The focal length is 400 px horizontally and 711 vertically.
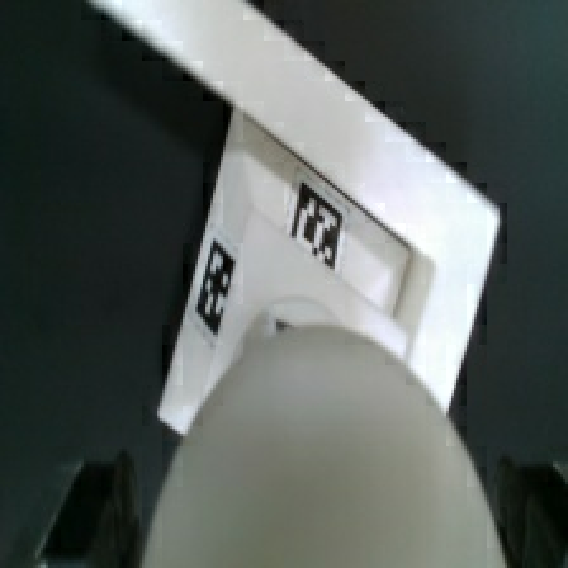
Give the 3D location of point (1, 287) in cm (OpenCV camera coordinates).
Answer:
(-13.3, 0.2, 18.5)

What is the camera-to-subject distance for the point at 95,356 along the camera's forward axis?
191 mm

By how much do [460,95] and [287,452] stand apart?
0.508ft

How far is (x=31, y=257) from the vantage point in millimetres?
185

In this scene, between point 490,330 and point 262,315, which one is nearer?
point 262,315

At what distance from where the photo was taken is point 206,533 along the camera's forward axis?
72 mm

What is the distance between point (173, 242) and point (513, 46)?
168mm

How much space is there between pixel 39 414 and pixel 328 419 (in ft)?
0.565

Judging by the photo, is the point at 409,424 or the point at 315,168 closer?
the point at 409,424

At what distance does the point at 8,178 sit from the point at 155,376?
0.082m

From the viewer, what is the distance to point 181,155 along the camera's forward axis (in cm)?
18.5

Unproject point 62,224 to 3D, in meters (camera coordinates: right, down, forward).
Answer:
(-0.104, -0.014, 0.184)

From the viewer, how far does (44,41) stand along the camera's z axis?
0.579 ft

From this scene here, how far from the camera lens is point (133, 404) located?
0.194 metres

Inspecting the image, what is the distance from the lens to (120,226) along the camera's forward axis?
0.611 feet

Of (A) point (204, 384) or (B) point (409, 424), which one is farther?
(A) point (204, 384)

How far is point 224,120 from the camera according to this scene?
184mm

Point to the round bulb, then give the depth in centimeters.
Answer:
(318, 452), 7.6 centimeters
